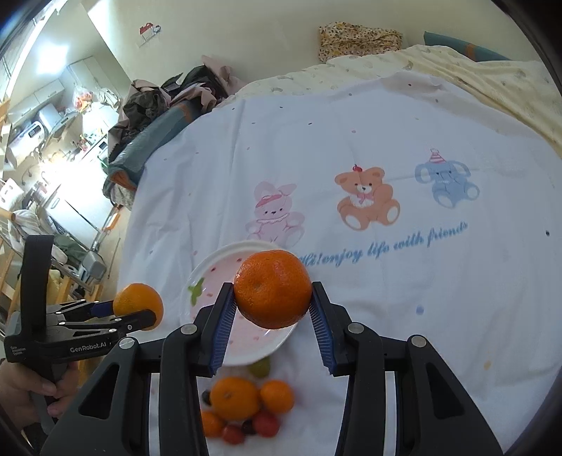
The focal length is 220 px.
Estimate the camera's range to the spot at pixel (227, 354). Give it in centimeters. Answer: 25.2 cm
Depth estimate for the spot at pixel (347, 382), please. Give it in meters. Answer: 0.193 m
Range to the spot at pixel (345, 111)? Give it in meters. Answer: 0.507 m
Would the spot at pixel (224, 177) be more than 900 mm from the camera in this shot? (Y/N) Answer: N
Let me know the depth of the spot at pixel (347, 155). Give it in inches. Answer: 15.8 in
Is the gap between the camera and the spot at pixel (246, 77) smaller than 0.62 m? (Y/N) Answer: N
